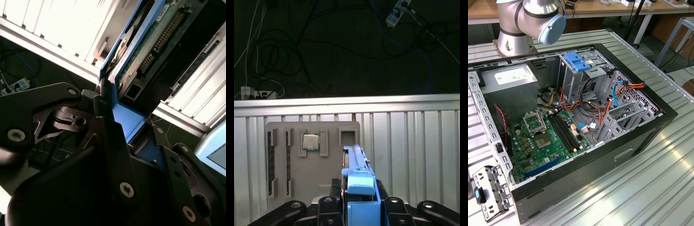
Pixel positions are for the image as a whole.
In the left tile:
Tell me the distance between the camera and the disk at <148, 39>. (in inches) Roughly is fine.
5 inches
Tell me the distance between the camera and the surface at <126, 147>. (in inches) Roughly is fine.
3 inches
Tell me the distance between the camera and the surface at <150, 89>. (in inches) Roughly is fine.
5 inches
